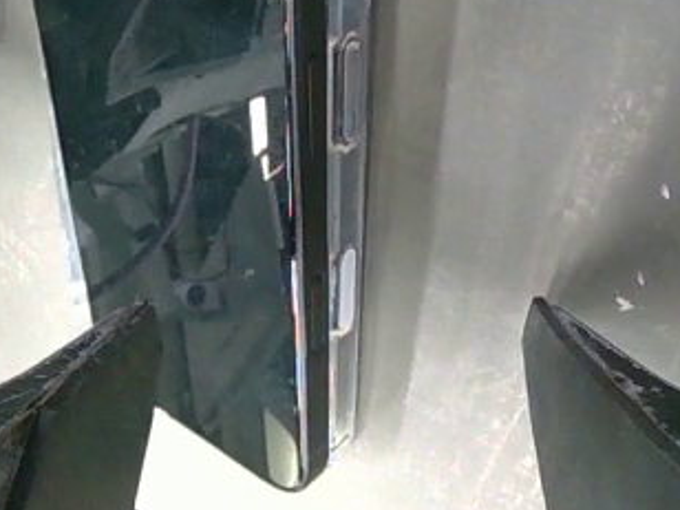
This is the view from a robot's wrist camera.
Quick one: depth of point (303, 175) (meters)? 0.143
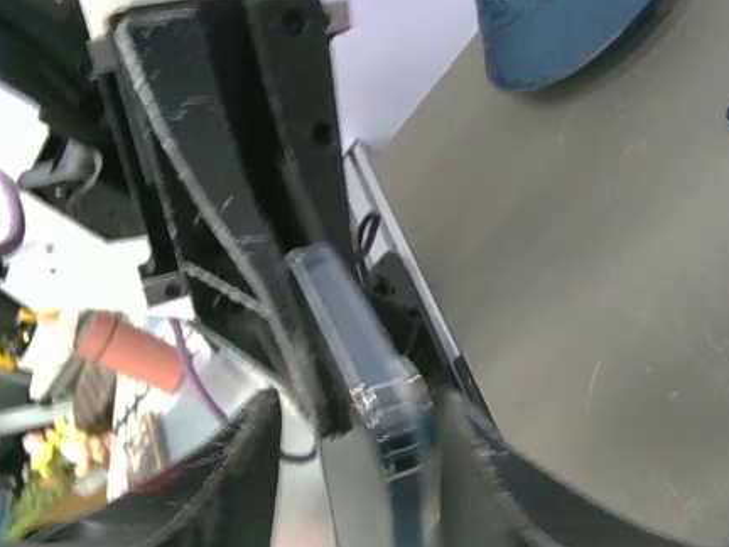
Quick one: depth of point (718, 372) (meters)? 0.323
